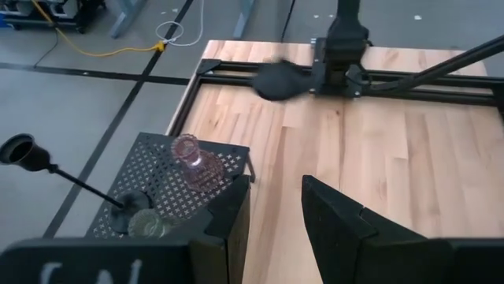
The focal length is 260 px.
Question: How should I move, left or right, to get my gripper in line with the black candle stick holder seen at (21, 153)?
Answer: left

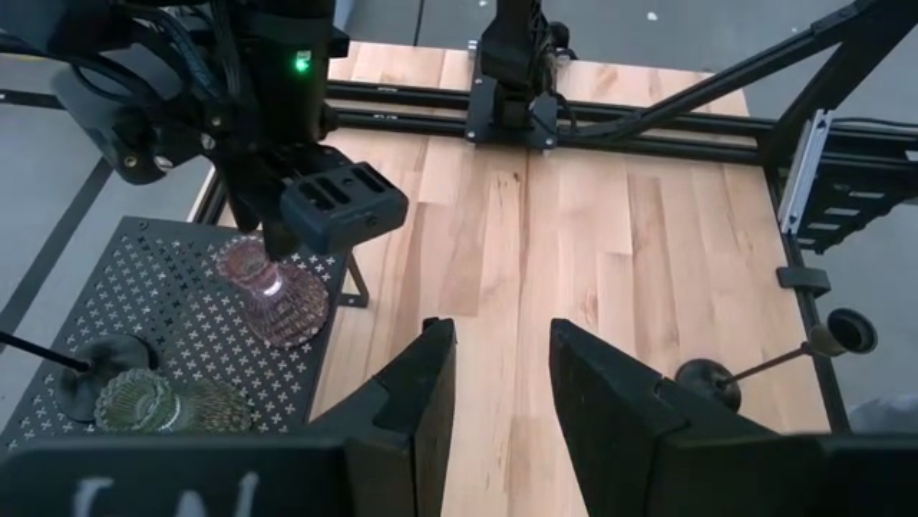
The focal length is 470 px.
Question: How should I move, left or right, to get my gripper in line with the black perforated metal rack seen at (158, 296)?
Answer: left

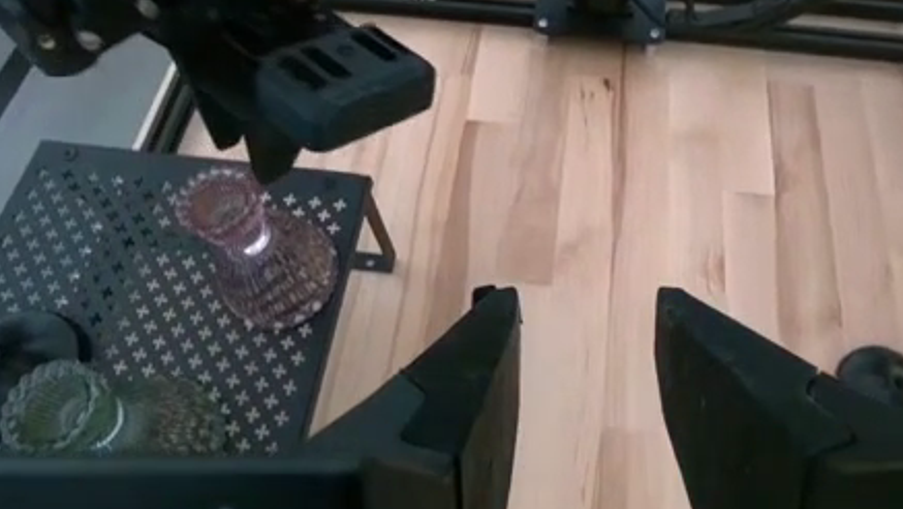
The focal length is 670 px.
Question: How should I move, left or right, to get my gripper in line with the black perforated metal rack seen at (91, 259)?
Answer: left

